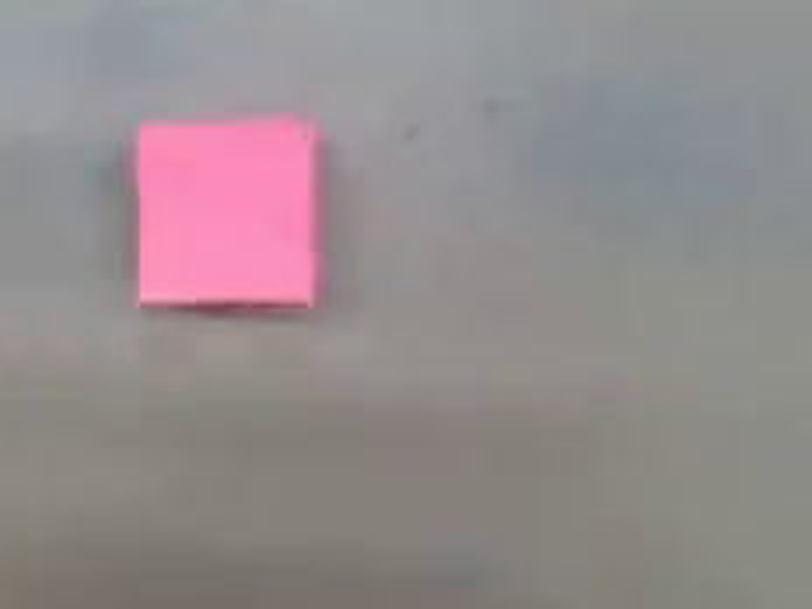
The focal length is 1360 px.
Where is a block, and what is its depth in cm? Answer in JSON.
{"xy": [222, 187], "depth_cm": 46.5}
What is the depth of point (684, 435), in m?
0.595
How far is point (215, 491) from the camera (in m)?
0.595
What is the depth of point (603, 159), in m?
0.579
